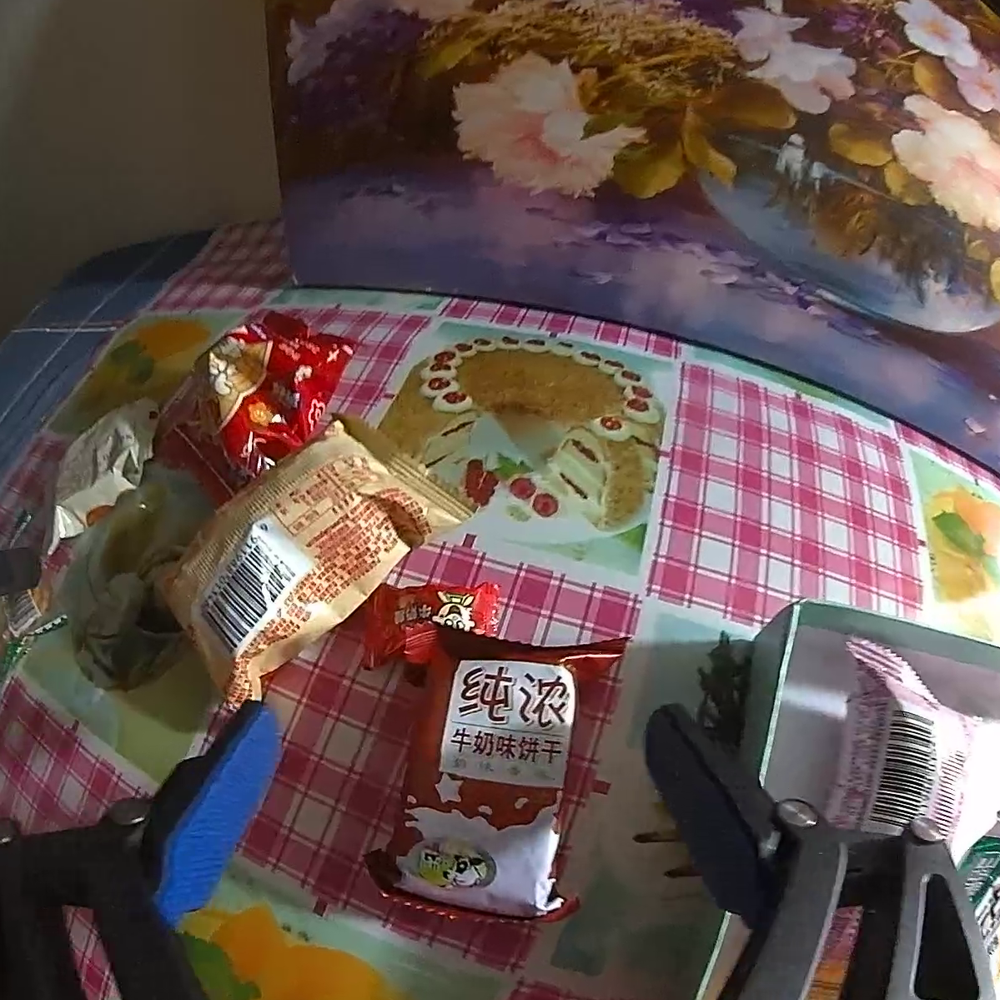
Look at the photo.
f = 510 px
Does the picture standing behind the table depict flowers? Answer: Yes, it does.
How wide is the tan packet at (x=299, y=559), so I know how far to open the claw (inches)? Number only. Answer: 2.0
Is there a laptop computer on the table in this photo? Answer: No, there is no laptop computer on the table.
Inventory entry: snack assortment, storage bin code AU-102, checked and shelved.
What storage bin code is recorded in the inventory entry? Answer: AU-102
How distant is the dark red milk-biscuit packet at (x=491, y=776) from the box at (x=778, y=691) (inches)? Number only. Answer: 3.0
Is the box at (x=778, y=691) farther from the camera than the tan packet at (x=299, y=559), or is it the other way around? Answer: tan packet
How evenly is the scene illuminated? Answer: The lighting is uneven, with bright patches on some areas and shadows on others.
